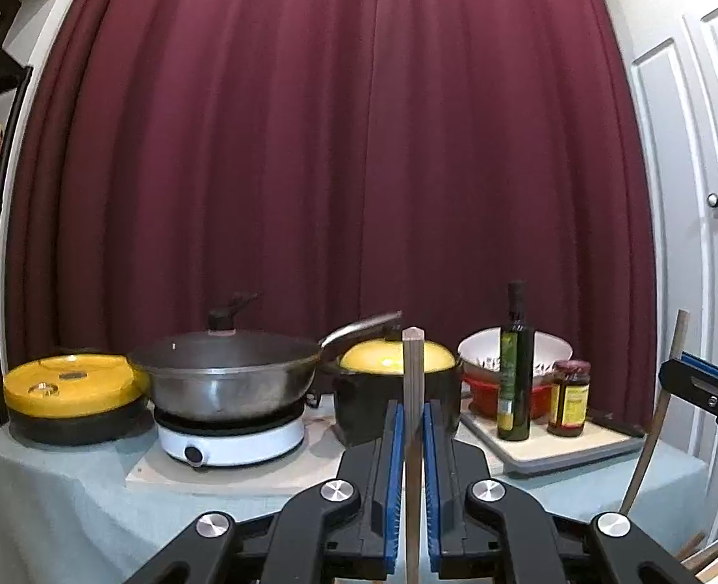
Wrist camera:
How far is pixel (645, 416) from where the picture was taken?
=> 843 mm
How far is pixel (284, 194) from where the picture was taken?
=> 951 mm
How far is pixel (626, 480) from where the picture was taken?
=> 470 mm
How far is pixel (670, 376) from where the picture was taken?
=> 158 mm
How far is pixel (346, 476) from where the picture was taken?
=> 87 mm
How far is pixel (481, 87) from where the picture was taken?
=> 972 mm
